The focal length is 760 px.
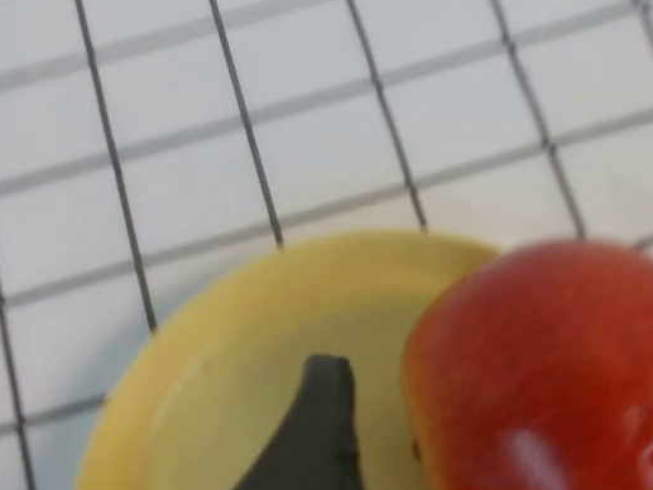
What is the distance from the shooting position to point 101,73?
11.95 inches

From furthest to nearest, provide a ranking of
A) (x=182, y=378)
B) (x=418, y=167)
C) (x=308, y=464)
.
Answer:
(x=418, y=167)
(x=182, y=378)
(x=308, y=464)

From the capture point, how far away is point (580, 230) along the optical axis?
276 millimetres

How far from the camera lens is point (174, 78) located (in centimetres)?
30.2

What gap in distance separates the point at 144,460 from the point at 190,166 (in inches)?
4.33

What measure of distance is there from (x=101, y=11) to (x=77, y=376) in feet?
0.49

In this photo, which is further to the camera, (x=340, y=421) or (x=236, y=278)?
(x=236, y=278)

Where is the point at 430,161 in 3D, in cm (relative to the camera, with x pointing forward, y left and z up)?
(28.6, -3.8, 3.1)

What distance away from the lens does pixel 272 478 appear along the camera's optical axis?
81 millimetres

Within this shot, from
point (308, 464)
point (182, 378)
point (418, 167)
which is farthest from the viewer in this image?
point (418, 167)

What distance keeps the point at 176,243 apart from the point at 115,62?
0.269 feet

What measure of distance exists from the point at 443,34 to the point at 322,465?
248mm

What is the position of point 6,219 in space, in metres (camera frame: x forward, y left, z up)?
(0.285, 0.121, 0.010)

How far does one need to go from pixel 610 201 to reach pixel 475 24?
0.284 feet

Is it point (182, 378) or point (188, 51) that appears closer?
point (182, 378)

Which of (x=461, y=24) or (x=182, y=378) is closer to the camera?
(x=182, y=378)

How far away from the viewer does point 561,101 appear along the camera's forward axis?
0.958ft

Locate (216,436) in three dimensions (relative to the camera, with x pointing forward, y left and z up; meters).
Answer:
(0.253, 0.037, -0.064)

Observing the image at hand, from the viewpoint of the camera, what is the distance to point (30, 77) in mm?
304

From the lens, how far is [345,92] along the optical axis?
29.7 centimetres

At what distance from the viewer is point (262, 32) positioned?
307mm

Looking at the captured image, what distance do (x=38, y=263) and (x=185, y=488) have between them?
0.327 feet

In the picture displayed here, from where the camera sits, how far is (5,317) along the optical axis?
10.75 inches
